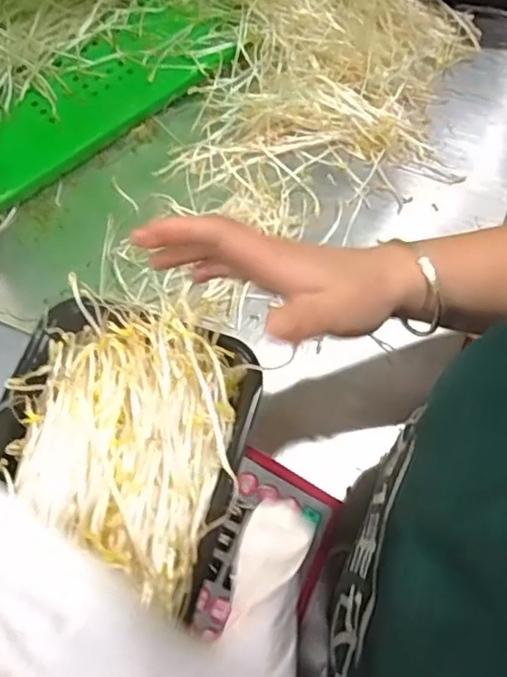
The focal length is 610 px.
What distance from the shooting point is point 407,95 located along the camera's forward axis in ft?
1.981

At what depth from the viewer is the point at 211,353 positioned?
0.312m

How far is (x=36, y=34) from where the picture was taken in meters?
0.577

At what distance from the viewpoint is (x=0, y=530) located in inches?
8.80

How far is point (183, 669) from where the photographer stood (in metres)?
0.208

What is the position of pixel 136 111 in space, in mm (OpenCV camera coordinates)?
(-116, -223, 586)

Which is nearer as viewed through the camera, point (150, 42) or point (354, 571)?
point (354, 571)

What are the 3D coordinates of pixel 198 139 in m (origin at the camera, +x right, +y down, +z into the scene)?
(-0.054, -0.193, 0.580)

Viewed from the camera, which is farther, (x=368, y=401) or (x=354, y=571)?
(x=368, y=401)

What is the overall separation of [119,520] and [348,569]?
0.131 m

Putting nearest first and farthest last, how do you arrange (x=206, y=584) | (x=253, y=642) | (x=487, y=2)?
(x=253, y=642)
(x=206, y=584)
(x=487, y=2)

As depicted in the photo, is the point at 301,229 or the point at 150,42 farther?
the point at 150,42

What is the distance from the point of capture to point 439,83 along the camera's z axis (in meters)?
0.621

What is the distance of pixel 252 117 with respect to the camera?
0.577 meters

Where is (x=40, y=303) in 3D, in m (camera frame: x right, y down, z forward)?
(-0.184, -0.032, 0.519)

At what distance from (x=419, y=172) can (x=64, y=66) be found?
0.364 meters

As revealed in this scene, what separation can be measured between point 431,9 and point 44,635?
2.251ft

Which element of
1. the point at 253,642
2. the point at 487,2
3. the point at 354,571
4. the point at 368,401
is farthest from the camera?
the point at 487,2

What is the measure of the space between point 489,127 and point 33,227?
45.0cm

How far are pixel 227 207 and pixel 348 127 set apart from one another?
0.146m

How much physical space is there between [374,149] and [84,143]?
10.86 inches

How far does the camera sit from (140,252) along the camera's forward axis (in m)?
0.534

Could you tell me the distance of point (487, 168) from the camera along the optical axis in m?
0.588
